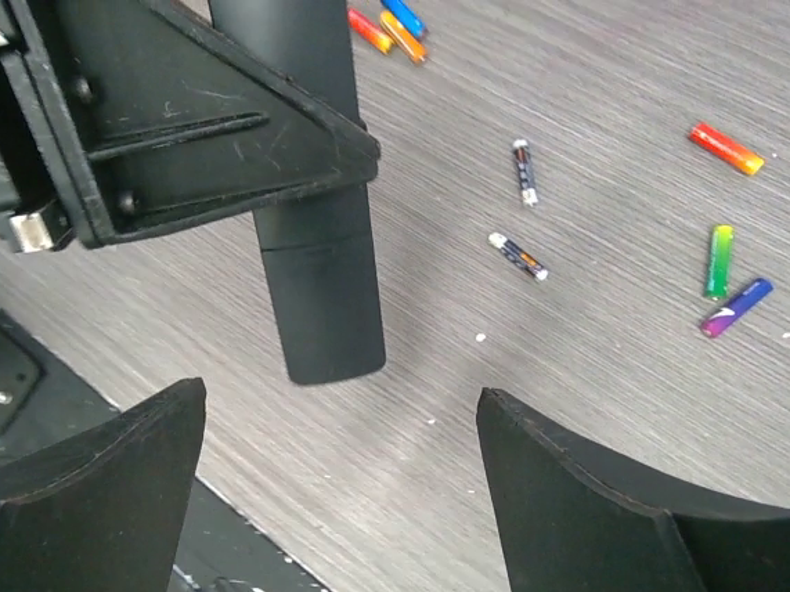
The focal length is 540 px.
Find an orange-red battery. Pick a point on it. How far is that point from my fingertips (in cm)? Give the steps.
Where the fingertips would meet: pixel (339, 397), depth ≈ 14.9 cm
Orange-red battery: pixel (749, 162), depth ≈ 31.2 cm
Ahead = object depth - fingertip depth = 31.2 - 14.9 = 16.3 cm
Right of the fingertips ≈ 23.6 cm
Down from the fingertips ≈ -11.6 cm
Straight-line distance = √(ahead² + right² + down²) = √(16.3² + 23.6² + (-11.6)²) = 30.9 cm
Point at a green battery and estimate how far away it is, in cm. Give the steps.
Position in the image: (724, 234)
Edge pixels: (715, 298), (724, 224)
Apparent size = √((724 - 715)² + (298 - 224)²) = 75 px
Real size ≈ 4.4 cm
Depth = focal length × real size / apparent size = 540 × 4.4 / 75 = 31.7 cm
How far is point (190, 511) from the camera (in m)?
0.374
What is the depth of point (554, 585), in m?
0.096
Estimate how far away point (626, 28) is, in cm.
34.3
